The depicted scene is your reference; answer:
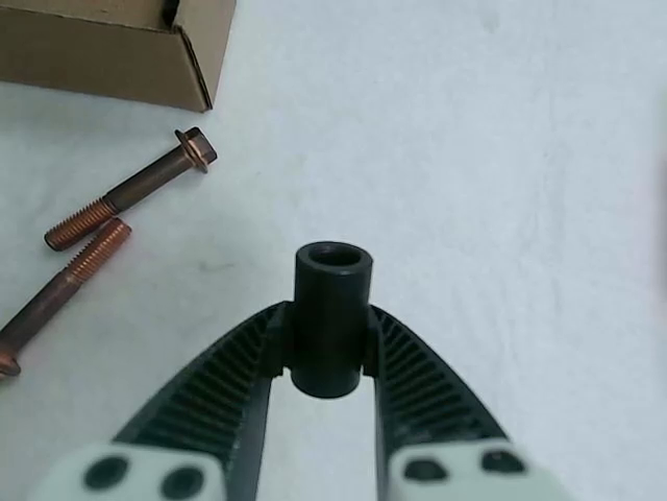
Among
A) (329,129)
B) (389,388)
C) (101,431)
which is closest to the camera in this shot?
(389,388)

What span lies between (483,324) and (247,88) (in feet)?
0.485

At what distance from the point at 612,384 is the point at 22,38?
10.59 inches

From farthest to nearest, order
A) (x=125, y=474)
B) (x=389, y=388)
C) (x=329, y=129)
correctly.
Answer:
1. (x=329, y=129)
2. (x=389, y=388)
3. (x=125, y=474)

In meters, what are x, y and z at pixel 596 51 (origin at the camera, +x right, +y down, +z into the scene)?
(0.125, -0.098, 0.232)

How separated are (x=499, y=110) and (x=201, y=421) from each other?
0.636 feet

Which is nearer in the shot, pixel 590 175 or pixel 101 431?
pixel 101 431

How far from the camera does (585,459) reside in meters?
0.188

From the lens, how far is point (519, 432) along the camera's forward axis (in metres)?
0.189

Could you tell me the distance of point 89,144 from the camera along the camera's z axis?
20.3 centimetres

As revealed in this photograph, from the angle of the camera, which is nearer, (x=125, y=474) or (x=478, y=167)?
(x=125, y=474)

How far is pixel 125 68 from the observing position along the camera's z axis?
7.30 inches

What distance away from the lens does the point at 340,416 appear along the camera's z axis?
185 millimetres

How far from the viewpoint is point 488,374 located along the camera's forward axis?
19.4 centimetres

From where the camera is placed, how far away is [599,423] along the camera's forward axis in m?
0.192

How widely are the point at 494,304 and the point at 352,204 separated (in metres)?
0.074

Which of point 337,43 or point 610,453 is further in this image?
point 337,43

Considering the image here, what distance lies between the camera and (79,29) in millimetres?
165

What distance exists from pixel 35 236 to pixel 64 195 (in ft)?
0.065

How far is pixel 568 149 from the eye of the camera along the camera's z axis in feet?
0.720

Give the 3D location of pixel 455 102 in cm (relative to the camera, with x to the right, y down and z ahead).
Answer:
(5.3, -6.9, 22.1)

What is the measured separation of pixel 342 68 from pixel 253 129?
51mm

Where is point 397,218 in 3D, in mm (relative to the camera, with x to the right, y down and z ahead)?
(24, -14, 206)
